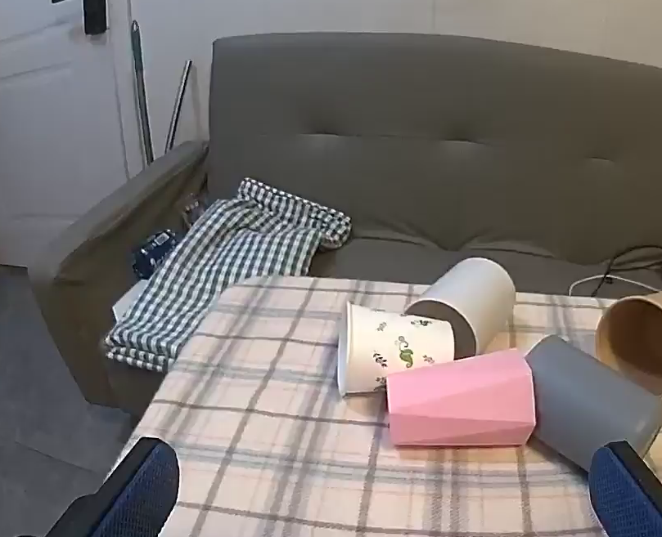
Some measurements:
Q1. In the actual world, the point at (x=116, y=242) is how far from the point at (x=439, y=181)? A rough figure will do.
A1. approximately 26 inches

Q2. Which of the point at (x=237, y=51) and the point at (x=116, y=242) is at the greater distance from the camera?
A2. the point at (x=237, y=51)

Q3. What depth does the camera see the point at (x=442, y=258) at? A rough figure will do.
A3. approximately 40 inches

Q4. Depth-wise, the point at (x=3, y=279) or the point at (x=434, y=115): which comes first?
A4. the point at (x=434, y=115)

